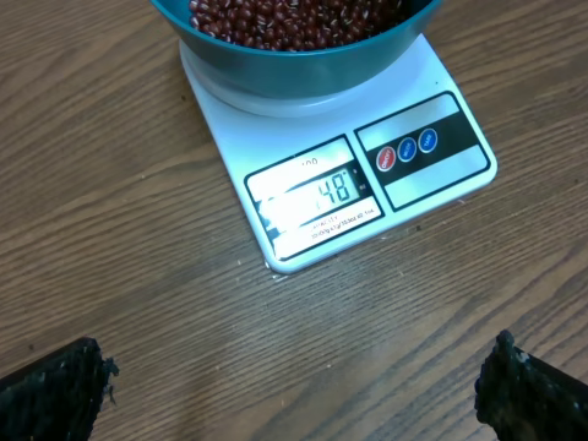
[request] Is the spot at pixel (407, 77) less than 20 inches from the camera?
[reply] Yep
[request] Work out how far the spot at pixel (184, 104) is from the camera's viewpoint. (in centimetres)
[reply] About 27.6 centimetres
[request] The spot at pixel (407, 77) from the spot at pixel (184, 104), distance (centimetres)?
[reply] About 15.0 centimetres
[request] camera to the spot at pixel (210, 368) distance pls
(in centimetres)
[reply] About 22.7 centimetres
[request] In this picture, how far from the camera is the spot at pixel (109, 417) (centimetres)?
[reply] About 22.2 centimetres
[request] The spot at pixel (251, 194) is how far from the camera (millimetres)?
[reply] About 235 millimetres
